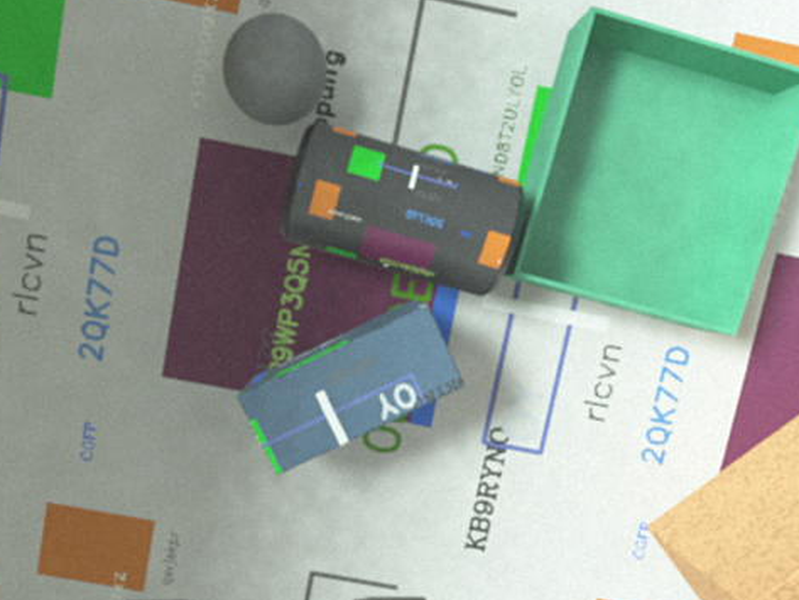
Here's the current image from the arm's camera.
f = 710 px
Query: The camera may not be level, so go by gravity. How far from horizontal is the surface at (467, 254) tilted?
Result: 27°.
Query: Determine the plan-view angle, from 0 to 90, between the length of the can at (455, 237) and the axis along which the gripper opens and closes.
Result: 17°.
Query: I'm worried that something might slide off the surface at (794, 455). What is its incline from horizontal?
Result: 90°.
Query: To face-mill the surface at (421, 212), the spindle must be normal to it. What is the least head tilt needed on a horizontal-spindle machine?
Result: 88°.
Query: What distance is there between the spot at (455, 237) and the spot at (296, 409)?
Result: 12 cm.
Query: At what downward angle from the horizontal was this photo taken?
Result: 85°.
